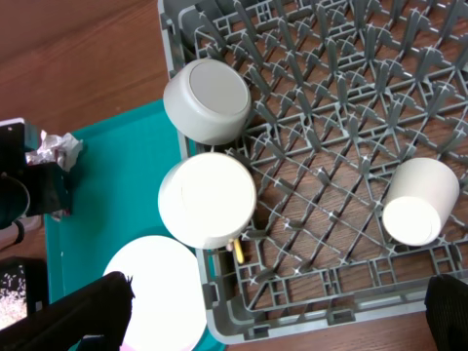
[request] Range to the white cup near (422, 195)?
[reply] 311 mm.
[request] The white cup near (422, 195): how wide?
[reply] 64 mm.
